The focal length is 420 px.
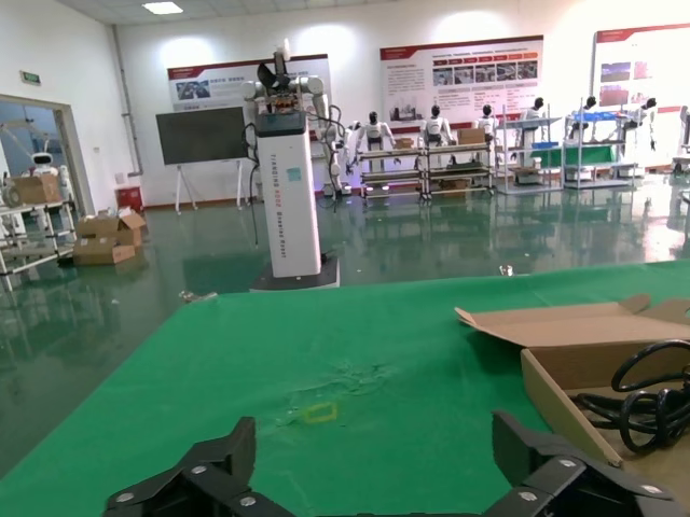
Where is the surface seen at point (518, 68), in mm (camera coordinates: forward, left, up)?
(6359, -2667, 2853)

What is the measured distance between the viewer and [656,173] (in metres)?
6.213

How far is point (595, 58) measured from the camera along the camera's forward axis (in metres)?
6.197

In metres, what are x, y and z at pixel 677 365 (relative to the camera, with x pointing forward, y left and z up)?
(0.479, -0.384, -0.125)

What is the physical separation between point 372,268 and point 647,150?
5.464 meters

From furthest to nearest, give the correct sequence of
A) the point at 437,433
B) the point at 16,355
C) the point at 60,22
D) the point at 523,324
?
the point at 60,22 > the point at 16,355 > the point at 523,324 > the point at 437,433

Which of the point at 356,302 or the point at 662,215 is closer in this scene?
the point at 356,302

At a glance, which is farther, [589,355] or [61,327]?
[61,327]

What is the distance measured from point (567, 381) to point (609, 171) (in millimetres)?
6624

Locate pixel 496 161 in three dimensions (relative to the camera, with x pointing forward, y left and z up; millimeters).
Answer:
(6010, -2200, 1361)

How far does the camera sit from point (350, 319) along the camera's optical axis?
749 millimetres

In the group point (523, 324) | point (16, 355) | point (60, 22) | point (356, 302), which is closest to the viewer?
point (523, 324)

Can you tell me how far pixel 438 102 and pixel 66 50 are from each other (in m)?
5.369

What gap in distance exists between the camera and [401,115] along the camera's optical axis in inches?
261.25

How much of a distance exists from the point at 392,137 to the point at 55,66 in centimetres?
466.2

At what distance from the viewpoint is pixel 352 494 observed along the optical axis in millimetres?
384

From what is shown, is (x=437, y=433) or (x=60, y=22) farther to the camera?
(x=60, y=22)

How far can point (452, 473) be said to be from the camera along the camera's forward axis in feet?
1.308

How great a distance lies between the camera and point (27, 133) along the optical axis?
5410mm

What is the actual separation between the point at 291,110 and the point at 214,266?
6.135 feet

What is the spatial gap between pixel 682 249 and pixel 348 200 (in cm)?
382.4

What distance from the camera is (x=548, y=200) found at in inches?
203.47

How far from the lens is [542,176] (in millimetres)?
6044
